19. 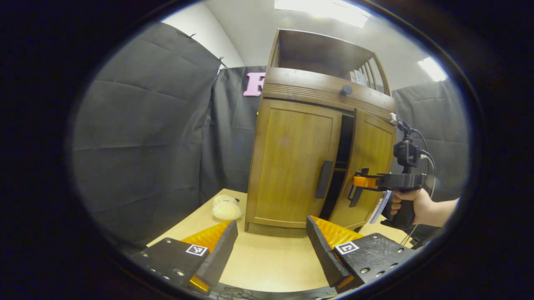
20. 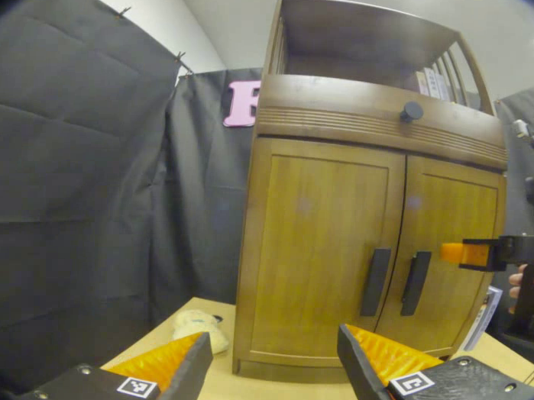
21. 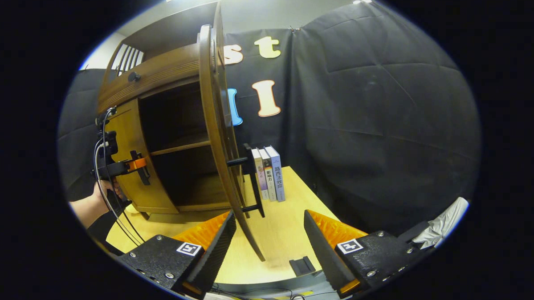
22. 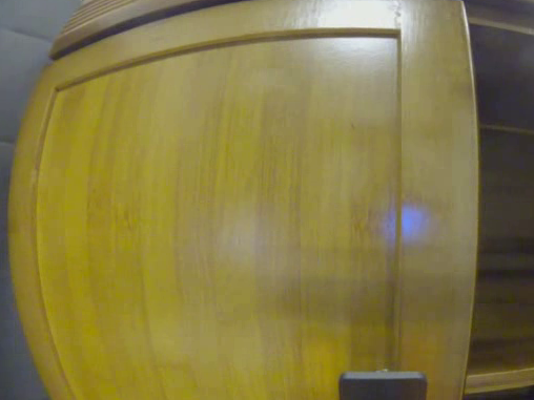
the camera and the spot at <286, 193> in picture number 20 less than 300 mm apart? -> No
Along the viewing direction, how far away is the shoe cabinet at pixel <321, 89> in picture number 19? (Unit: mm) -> Roughly 478 mm.
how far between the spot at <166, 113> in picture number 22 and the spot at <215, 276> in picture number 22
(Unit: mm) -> I get 112 mm.
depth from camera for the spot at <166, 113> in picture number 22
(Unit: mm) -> It's roughly 192 mm from the lens.
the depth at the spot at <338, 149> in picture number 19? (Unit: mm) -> It's roughly 516 mm from the lens.
